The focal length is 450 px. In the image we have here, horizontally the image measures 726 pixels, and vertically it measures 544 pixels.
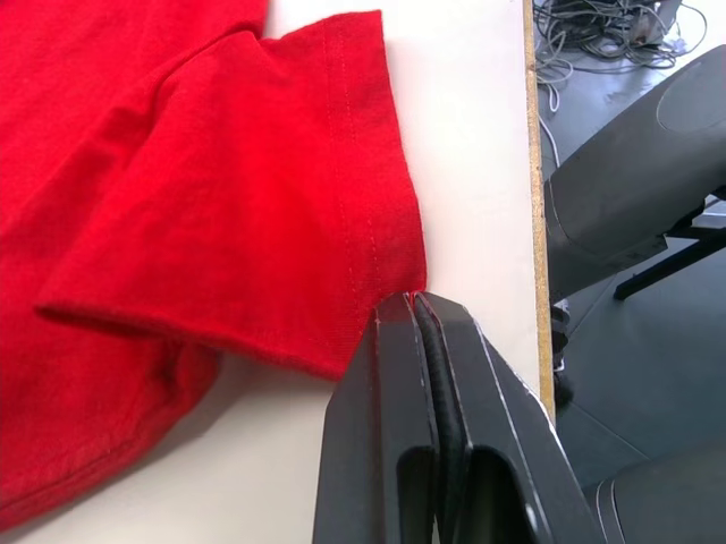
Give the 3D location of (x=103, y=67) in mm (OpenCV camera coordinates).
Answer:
(-91, -73, 156)

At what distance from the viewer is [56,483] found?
0.090m

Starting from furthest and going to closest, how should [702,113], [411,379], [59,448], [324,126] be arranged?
[702,113]
[324,126]
[59,448]
[411,379]

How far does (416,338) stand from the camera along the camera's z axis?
0.072m

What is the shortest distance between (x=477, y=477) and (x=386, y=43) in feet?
0.474

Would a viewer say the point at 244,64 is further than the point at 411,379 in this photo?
Yes

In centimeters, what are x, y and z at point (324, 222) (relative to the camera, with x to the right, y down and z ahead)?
(-0.9, -1.2, 11.0)

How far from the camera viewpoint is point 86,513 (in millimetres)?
90

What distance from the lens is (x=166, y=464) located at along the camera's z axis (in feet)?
0.309

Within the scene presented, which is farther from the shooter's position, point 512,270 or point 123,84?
point 123,84

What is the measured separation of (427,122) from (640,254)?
26.8 cm

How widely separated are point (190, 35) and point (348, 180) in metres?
0.096

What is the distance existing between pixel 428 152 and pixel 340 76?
39 millimetres

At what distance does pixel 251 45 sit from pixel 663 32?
49.52 inches

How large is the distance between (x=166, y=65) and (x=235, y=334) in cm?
10.2

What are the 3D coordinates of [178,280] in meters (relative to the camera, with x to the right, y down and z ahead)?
(-0.039, 0.002, 0.094)

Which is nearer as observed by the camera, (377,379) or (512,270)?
(377,379)

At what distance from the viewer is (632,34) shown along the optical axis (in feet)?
3.437

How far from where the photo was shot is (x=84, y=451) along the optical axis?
9.1cm

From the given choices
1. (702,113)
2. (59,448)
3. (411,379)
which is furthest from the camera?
(702,113)

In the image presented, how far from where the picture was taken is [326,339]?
0.095 meters

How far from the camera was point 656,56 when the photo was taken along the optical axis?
1.042 m

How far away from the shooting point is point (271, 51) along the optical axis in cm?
14.6
